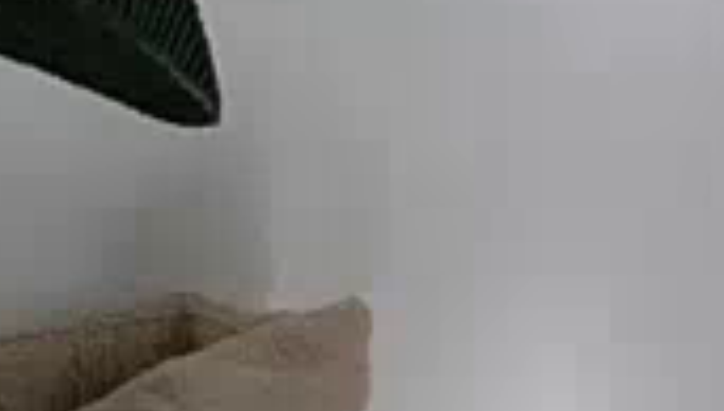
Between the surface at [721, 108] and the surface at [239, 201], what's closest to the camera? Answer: The surface at [239, 201].
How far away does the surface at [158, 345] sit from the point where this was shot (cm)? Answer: Around 29.2 centimeters.
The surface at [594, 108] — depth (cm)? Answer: Around 34.7 centimeters.
